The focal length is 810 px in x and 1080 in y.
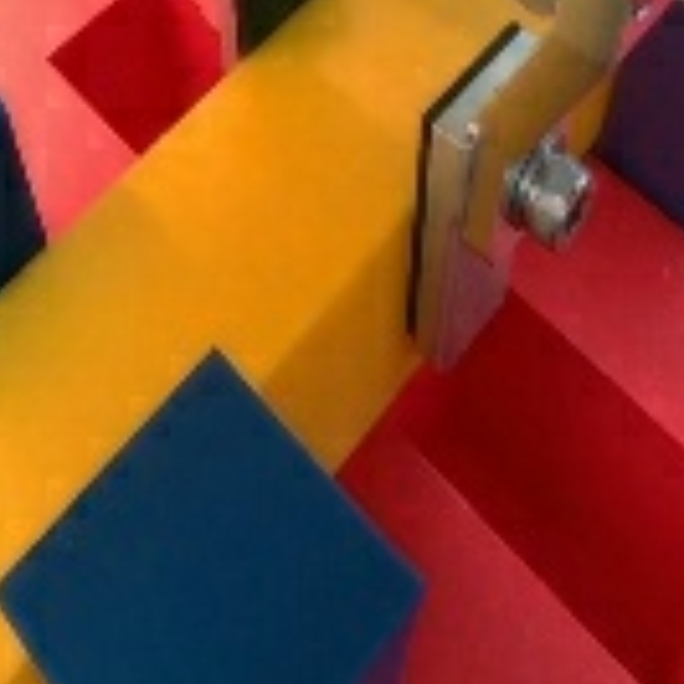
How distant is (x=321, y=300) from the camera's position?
113mm

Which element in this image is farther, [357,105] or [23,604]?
[357,105]

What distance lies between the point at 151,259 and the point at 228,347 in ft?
0.057

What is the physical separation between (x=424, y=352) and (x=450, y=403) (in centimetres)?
6.2

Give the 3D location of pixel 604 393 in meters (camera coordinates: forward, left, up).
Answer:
(0.157, -0.051, -0.008)

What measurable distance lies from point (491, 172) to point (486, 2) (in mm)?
40

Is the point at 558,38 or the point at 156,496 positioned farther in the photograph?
the point at 558,38

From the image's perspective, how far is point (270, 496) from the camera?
8.3cm

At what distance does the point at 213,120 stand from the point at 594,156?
9.0 cm

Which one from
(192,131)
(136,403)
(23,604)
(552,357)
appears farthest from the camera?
(552,357)

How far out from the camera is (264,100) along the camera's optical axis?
0.430 feet

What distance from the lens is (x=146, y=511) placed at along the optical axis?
0.266ft

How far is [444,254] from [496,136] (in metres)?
0.016

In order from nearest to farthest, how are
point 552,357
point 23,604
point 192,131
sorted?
point 23,604, point 192,131, point 552,357

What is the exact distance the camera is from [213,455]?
84mm

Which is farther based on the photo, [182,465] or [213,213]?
[213,213]

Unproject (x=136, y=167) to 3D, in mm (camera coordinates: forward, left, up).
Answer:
(125, 32, 20)

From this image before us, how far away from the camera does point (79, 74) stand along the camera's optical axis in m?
0.196

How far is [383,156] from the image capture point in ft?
0.411

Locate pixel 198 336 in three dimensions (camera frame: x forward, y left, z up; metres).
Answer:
(0.110, 0.020, 0.000)

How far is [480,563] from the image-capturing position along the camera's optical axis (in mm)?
136

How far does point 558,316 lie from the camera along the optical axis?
0.159 meters

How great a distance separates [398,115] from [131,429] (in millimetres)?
57
